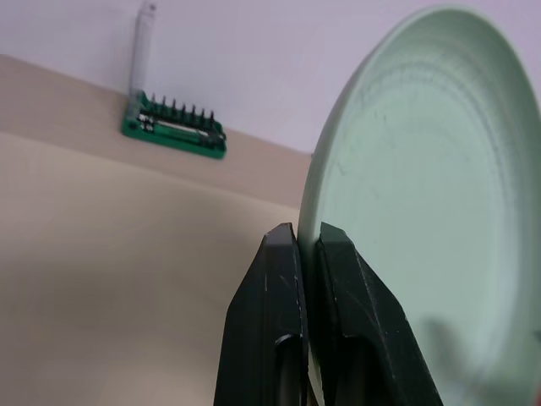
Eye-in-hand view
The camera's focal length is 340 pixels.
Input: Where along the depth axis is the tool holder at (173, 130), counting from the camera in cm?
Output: 46.4
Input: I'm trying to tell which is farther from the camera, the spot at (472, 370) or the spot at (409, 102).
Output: spot at (472, 370)
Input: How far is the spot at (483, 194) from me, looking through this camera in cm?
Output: 18.1
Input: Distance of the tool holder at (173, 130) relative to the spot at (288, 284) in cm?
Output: 43.7
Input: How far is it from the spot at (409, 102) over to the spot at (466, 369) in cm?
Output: 13.1
